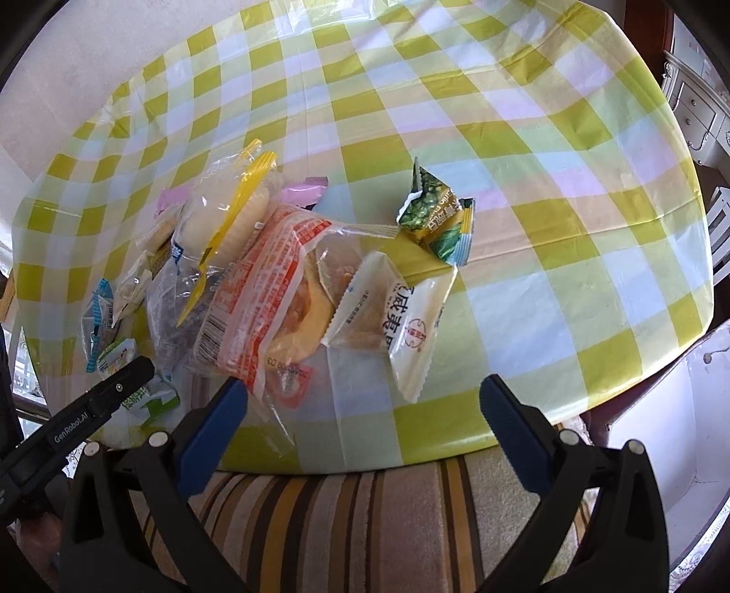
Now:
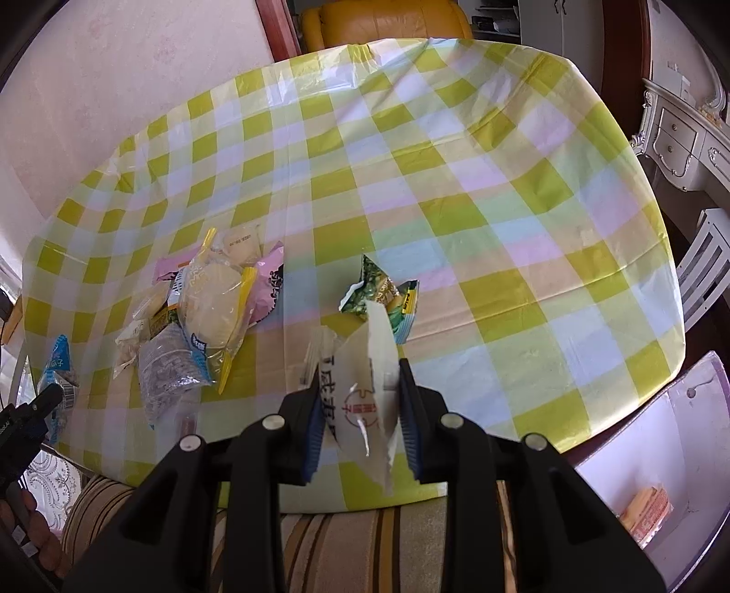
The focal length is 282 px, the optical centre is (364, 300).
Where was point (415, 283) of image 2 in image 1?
[470, 201]
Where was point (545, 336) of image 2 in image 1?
[599, 270]
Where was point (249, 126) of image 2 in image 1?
[257, 57]
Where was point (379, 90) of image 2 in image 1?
[400, 21]
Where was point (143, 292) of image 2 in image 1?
[143, 231]
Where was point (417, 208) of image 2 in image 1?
[455, 130]
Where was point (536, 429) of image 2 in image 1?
[597, 368]
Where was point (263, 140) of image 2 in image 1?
[273, 69]
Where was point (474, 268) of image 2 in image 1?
[524, 193]
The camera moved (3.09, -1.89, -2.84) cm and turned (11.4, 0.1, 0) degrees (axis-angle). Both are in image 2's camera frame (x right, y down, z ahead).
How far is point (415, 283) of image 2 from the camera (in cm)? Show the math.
In image 1: (470, 201)
Lens distortion: too large to triangulate
Depth by eye ≈ 20.7 cm
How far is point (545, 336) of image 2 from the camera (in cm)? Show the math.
In image 1: (599, 270)
Lens distortion: too large to triangulate
Depth by eye ≈ 17.6 cm
